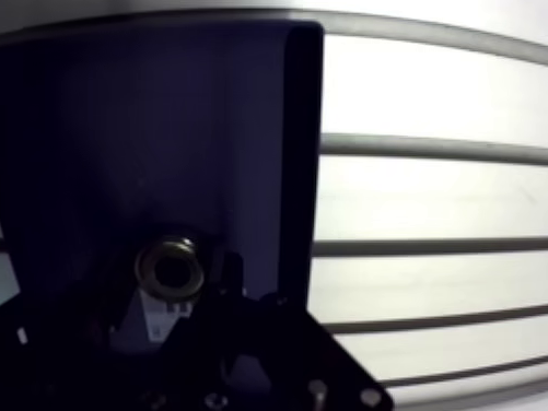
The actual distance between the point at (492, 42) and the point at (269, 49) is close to 10.1 cm.
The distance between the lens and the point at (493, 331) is 22.8 cm.
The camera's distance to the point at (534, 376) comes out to 25.5 cm.
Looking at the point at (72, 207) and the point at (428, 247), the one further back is the point at (428, 247).
